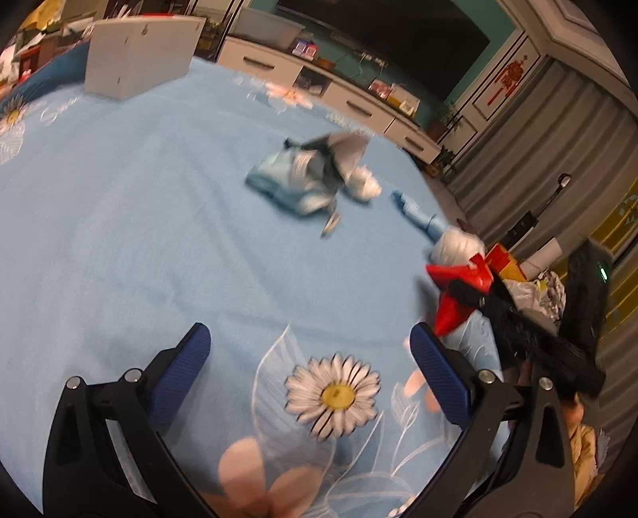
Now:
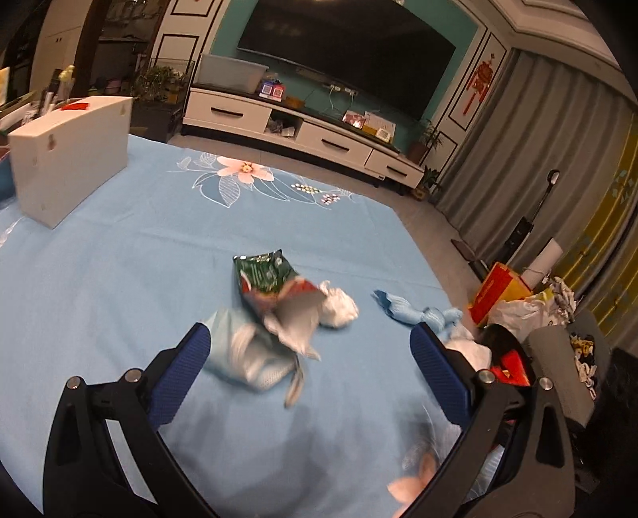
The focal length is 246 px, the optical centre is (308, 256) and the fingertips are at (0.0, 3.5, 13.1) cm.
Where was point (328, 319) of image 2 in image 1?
[356, 188]
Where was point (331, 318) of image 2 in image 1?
[359, 186]
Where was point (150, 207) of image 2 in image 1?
[213, 99]
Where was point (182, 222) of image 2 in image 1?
[241, 112]
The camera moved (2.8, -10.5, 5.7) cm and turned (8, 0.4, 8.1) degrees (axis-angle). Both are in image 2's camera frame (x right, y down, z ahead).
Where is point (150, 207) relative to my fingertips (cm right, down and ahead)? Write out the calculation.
In image 1: (213, 99)
Lens distortion: large, but it has little effect on this depth
Without the rotation = (213, 99) rotated by (-8, -0.4, -8.1) degrees = (200, 157)
Parallax in x = 200 - 150 = 50 px
Pixels from centre = 200 - 308 = -108 px
Depth = (focal length × move right - pixels from centre × move ahead) / parallax = (246 × 2.8 - (-108) × 5.7) / 50 = (688.8 - (-615.6)) / 50 = 1304.4 / 50 = 26.1 cm
Right of the camera ≈ -20.1 cm
Down from the camera ≈ -6.2 cm
From the fingertips = (right, down, depth) - fingertips = (-20.1, -6.2, 26.1) - (0.0, 3.5, 13.1) = (-20.1, -9.7, 13.0) cm
Between the fingers? no
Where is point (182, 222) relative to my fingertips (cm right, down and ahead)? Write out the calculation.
In image 1: (241, 112)
Lens distortion: too large to triangulate
Depth by eye ≈ 26.1 cm
Right of the camera ≈ -14.9 cm
Down from the camera ≈ -4.0 cm
From the fingertips = (right, down, depth) - fingertips = (-14.9, -4.0, 26.1) - (0.0, 3.5, 13.1) = (-14.9, -7.5, 13.0) cm
Between the fingers? no
